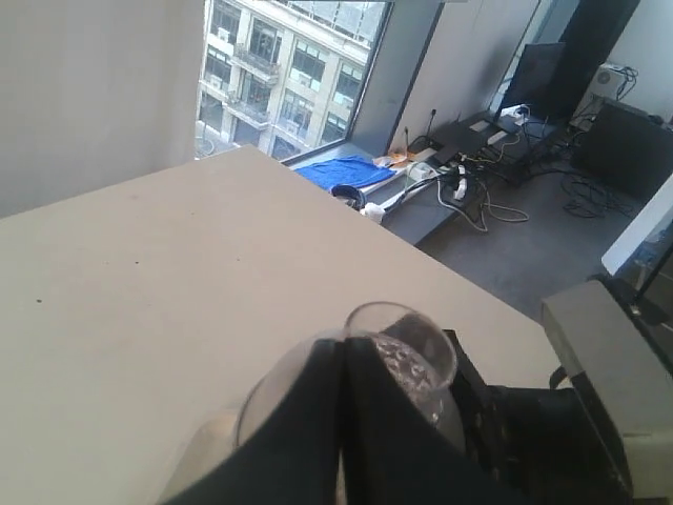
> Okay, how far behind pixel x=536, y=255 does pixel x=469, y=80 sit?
49 centimetres
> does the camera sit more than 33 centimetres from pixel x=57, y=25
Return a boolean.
True
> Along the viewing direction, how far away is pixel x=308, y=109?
237 centimetres
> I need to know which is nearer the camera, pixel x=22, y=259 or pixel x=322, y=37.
Pixel x=22, y=259
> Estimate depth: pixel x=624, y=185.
292 centimetres
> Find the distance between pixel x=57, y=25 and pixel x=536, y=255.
200 centimetres
